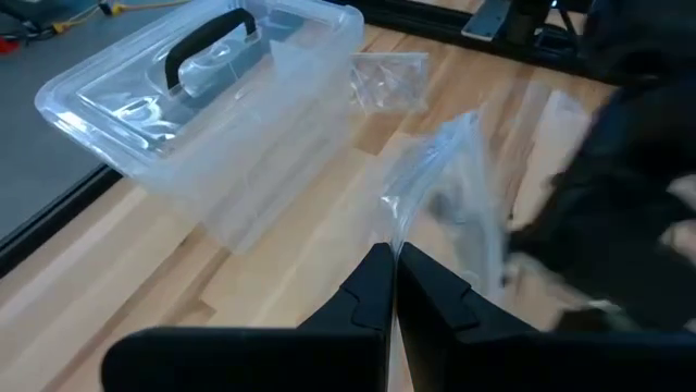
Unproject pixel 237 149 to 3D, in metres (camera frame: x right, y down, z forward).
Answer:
(-0.094, -0.041, 0.292)

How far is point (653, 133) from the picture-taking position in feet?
0.56

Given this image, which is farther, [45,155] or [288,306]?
[45,155]

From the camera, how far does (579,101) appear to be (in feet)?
1.58

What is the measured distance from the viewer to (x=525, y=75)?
1.710 ft

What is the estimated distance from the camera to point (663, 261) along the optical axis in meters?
0.15

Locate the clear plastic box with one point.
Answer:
(208,99)

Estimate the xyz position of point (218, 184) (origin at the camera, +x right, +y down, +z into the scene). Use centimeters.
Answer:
(-11.3, -1.3, 29.7)

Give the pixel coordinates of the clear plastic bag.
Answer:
(462, 207)

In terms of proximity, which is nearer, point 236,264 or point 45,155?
point 236,264

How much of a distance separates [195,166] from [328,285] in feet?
0.55

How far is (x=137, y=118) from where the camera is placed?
282 millimetres

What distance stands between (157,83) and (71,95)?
73 mm

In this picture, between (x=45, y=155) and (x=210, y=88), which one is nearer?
(x=210, y=88)

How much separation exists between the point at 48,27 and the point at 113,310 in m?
2.54

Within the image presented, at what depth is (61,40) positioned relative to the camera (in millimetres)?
2104

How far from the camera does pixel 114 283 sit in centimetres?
36.0

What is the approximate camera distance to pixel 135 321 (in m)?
0.34

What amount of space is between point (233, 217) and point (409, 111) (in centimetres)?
27.7
